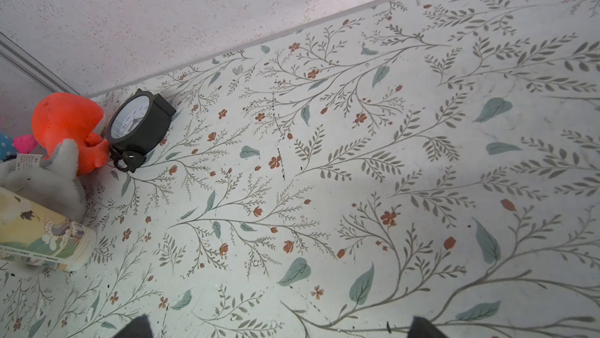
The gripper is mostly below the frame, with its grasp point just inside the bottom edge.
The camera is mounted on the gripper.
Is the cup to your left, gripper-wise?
yes

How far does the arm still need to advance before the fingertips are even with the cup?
7.1 inches

